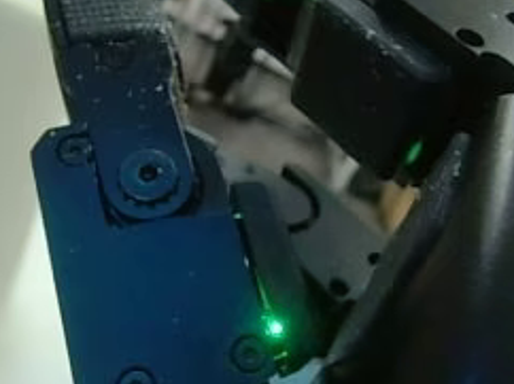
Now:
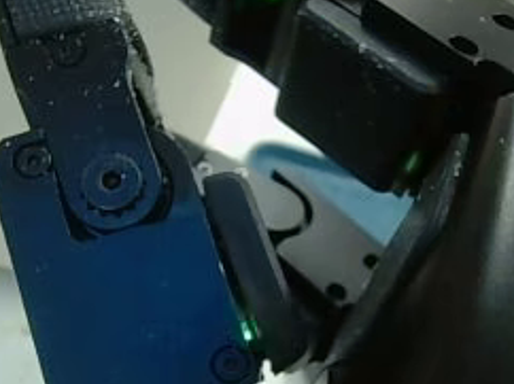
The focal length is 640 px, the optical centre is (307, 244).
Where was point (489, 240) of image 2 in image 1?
on the gripper
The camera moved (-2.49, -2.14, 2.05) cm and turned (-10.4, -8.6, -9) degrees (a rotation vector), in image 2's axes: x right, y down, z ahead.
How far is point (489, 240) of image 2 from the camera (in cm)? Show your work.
In image 1: it moves with the camera, so can't triangulate
Depth by eye: about 6.2 cm
